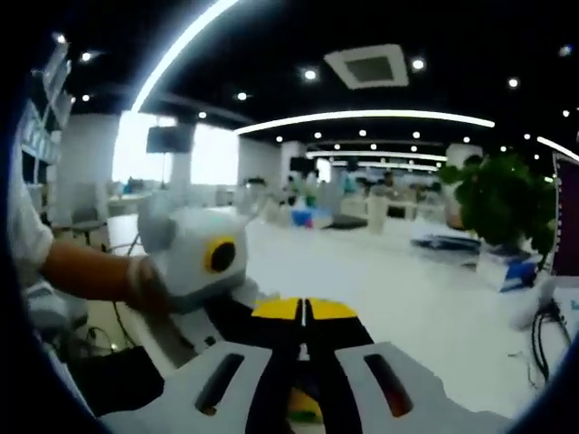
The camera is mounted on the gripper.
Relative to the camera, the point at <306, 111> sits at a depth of 411 cm.
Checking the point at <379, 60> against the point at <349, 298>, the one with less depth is the point at <349, 298>.
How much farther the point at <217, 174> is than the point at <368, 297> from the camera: 447 cm.
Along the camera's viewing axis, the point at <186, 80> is 251 cm out.
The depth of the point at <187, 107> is 327 cm.
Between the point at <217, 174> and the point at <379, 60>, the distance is 448 cm.
